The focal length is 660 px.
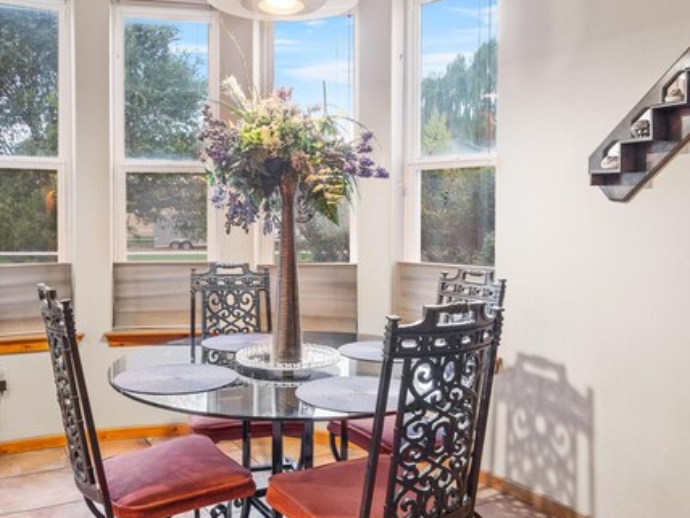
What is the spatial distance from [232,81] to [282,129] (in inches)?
9.4

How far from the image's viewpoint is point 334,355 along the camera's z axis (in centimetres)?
265

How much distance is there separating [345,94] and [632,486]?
8.23 ft

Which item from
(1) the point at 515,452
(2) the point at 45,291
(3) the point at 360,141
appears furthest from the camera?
(1) the point at 515,452

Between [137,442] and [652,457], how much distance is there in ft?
8.78

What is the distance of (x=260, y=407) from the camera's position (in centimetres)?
197

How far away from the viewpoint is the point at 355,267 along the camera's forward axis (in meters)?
3.88

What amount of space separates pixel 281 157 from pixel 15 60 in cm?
216

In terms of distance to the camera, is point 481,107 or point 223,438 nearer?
point 223,438

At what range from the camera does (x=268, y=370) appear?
93.7 inches

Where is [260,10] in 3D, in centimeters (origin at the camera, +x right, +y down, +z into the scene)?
(-33, -96, 253)

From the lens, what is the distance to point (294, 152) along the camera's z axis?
7.64ft

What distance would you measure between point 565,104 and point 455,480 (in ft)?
5.71

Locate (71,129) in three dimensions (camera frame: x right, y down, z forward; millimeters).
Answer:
(-1570, -741, 3719)

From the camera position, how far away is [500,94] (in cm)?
320

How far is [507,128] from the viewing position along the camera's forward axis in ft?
10.4

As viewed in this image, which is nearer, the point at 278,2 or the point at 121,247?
the point at 278,2

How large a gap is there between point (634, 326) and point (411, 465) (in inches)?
50.8

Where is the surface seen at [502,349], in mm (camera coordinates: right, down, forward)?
(747, 431, 3231)

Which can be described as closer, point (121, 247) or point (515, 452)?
point (515, 452)

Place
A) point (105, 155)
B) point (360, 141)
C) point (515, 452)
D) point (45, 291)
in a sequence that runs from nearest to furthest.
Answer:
1. point (45, 291)
2. point (360, 141)
3. point (515, 452)
4. point (105, 155)

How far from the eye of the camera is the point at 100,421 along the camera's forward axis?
3809 millimetres

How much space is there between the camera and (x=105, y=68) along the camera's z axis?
3729 millimetres
